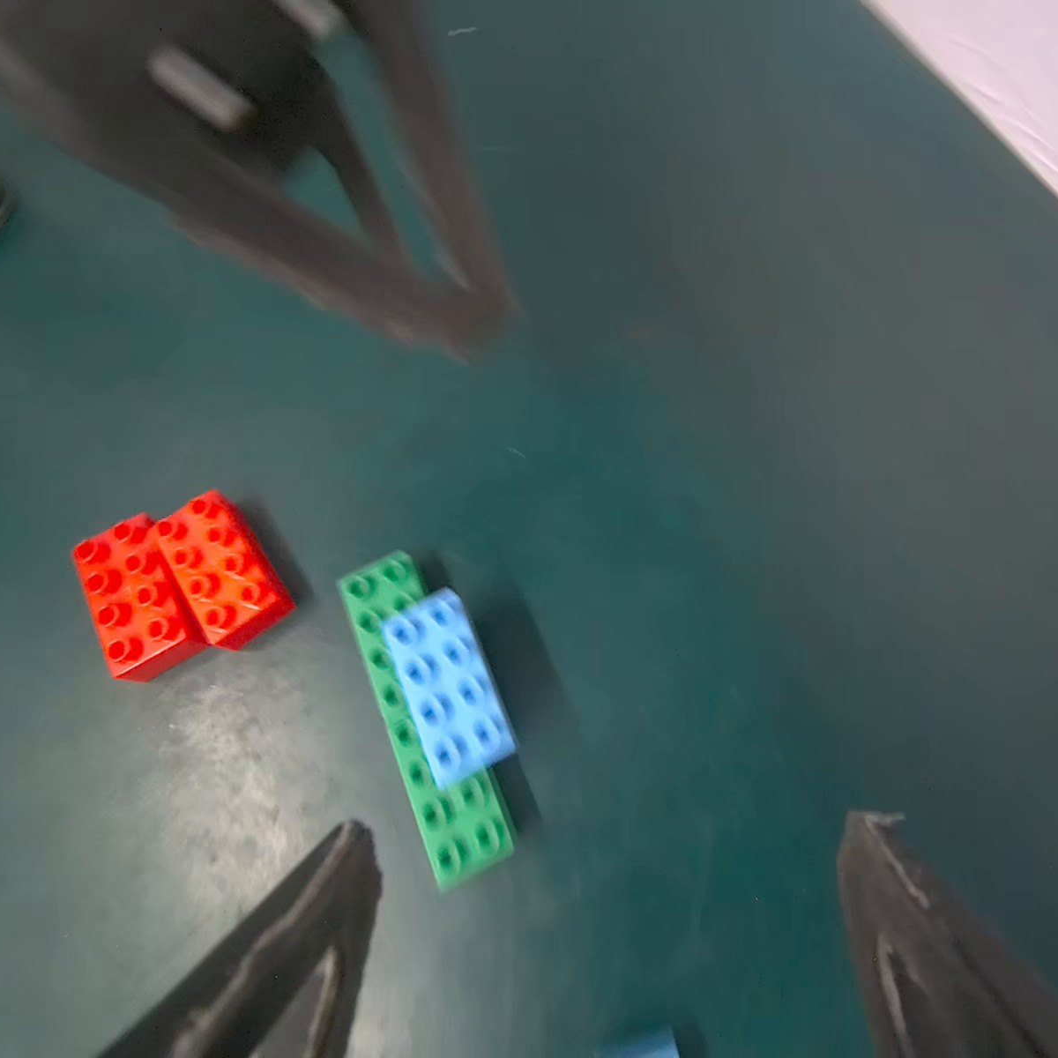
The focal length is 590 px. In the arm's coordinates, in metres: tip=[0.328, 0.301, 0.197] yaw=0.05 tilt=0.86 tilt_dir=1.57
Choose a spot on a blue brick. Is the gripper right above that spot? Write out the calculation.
Blue brick: at (426, 633)
Spot straight below the gripper: (563, 816)
Gap right in the image ~ -0.061 m
Gap up in the image ~ 0.067 m
Image right, in the arm's axes = (cos(yaw), sin(yaw)) = (cos(0.05), sin(0.05)) = (0.999, 0.050)
Image up, in the arm's axes = (-sin(yaw), cos(yaw)) = (-0.050, 0.999)
Move = gap right * image right + gap up * image up = -0.061 * (0.999, 0.050) + 0.067 * (-0.050, 0.999) = (-0.064, 0.064) m
New position = tip + move = (0.328, 0.301) + (-0.064, 0.064) = (0.264, 0.365) m
Distance to move = sqrt((-0.064)**2 + 0.064**2) = 0.091 m
Lined up (within 0.02 m)? 0.091 >= 0.02, so no
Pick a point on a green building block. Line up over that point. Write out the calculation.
Green building block: at (461, 817)
Spot straight below the gripper: (563, 816)
Gap right in the image ~ -0.043 m
Gap up in the image ~ -0.001 m
Image right, in the arm's axes = (cos(yaw), sin(yaw)) = (cos(0.05), sin(0.05)) = (0.999, 0.050)
Image up, in the arm's axes = (-sin(yaw), cos(yaw)) = (-0.050, 0.999)
Move = gap right * image right + gap up * image up = -0.043 * (0.999, 0.050) + (-0.001) * (-0.050, 0.999) = (-0.043, -0.003) m
New position = tip + move = (0.328, 0.301) + (-0.043, -0.003) = (0.285, 0.298) m
Distance to move = sqrt((-0.043)**2 + (-0.003)**2) = 0.043 m
Lined up before moving (within 0.02 m)? 0.043 >= 0.02, so no
